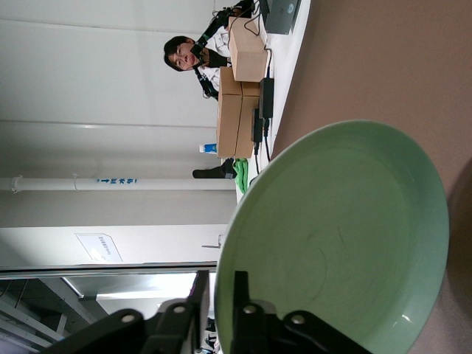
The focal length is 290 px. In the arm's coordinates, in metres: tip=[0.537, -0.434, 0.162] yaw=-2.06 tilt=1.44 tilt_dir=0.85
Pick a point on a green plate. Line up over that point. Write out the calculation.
Green plate: at (338, 232)
Going straight down, the gripper lands at: (261, 286)
Error right in the picture: about -0.010 m (measured parallel to the ground, though from here the point appears right of the landing spot)
Error up in the picture: about 0.029 m
Picture right, in the arm's axes = (cos(yaw), sin(yaw)) = (cos(-2.06), sin(-2.06)) = (-0.470, -0.883)
Picture up, in the arm's axes = (-sin(yaw), cos(yaw)) = (0.883, -0.470)
Move = error right * picture right + error up * picture up = -0.010 * (-0.470, -0.883) + 0.029 * (0.883, -0.470) = (0.030, -0.005) m
Goal = tip + move = (0.537, -0.434) + (0.030, -0.005) = (0.567, -0.439) m
Distance to move = sqrt(0.030^2 + (-0.005)^2) = 0.030 m
Lined up already (within 0.02 m)? 0.030 >= 0.02, so no
